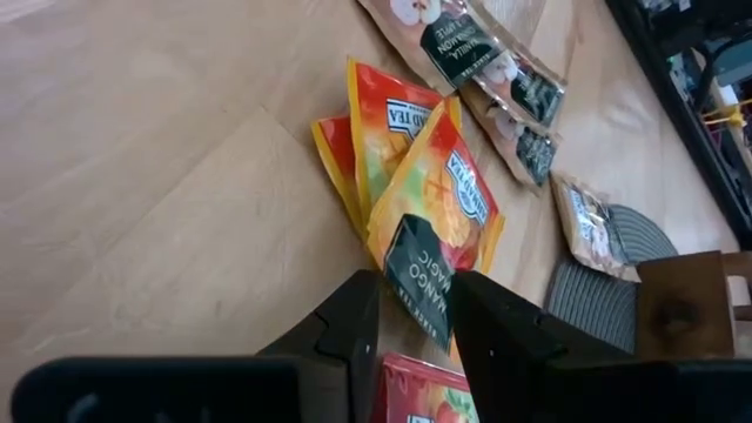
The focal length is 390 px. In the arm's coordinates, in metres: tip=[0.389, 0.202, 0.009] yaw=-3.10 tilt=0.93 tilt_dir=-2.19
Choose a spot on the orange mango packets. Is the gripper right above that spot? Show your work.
Orange mango packets: at (429, 206)
Going straight down, the gripper lands at: (413, 280)
Error right in the picture ≈ 0.006 m
Error up in the picture ≈ 0.024 m
Picture right, in the arm's axes = (cos(yaw), sin(yaw)) = (cos(-3.10), sin(-3.10)) = (-0.999, -0.042)
Picture up, in the arm's axes = (-sin(yaw), cos(yaw)) = (0.042, -0.999)
Move = error right × picture right + error up × picture up = 0.006 × (-0.999, -0.042) + 0.024 × (0.042, -0.999) = (-0.005, -0.024) m
New position = tip + move = (0.389, 0.202) + (-0.005, -0.024) = (0.384, 0.178) m
Length of the move = √((-0.005)² + (-0.024)²) = 0.025 m
Lined up (within 0.02 m)? 0.025 ≥ 0.02, so no
